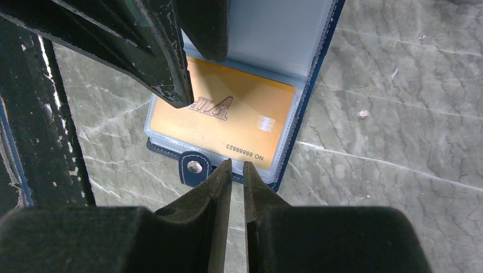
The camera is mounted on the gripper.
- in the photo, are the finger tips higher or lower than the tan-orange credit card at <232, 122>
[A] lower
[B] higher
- [A] lower
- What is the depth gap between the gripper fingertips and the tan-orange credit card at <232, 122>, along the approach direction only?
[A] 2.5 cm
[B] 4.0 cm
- [A] 2.5 cm
